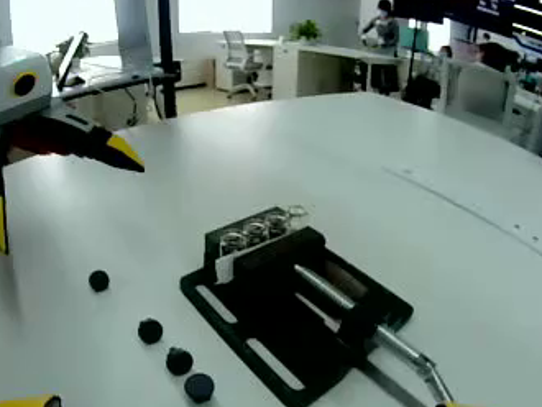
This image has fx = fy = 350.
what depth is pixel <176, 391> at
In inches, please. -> 7.7 inches
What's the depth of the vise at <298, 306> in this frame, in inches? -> 10.1 inches
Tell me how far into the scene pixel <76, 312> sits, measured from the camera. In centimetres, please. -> 24.5 centimetres
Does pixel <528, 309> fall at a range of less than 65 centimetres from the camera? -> Yes
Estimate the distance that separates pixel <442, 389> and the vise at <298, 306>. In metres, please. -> 0.124 metres
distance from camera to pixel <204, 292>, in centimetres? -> 28.0 centimetres
